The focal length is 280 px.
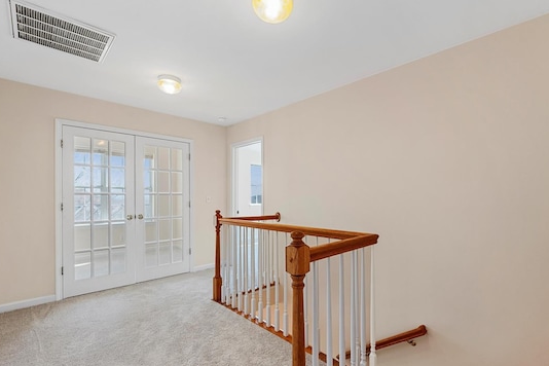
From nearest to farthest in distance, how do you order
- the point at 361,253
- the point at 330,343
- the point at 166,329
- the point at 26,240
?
1. the point at 330,343
2. the point at 361,253
3. the point at 166,329
4. the point at 26,240

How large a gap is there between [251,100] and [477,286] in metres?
3.05

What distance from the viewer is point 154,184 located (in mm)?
4111

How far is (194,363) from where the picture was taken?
198 cm

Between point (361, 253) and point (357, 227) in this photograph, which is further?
point (357, 227)

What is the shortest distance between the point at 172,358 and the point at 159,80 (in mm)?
2522

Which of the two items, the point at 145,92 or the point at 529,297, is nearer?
the point at 529,297

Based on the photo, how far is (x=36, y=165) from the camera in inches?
126

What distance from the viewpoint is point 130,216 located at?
3825 millimetres

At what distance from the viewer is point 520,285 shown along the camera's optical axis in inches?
74.0

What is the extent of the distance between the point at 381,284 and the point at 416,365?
70cm

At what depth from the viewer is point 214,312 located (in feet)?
9.37

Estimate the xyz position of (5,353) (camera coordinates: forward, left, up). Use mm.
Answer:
(2133, 2067, -1313)

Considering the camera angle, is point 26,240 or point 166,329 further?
point 26,240

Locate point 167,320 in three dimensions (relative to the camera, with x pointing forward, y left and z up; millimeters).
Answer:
(2669, 1041, -1337)

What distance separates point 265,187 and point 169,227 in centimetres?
159

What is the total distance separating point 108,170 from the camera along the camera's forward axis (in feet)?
12.1

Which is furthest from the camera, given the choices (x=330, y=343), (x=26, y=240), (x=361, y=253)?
(x=26, y=240)

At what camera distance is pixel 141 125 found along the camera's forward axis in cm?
401

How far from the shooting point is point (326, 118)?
3.30 metres

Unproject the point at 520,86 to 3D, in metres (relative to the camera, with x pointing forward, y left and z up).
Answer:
(1.95, -1.74, 0.67)

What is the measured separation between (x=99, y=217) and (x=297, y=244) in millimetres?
3283

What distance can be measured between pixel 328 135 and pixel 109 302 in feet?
10.4
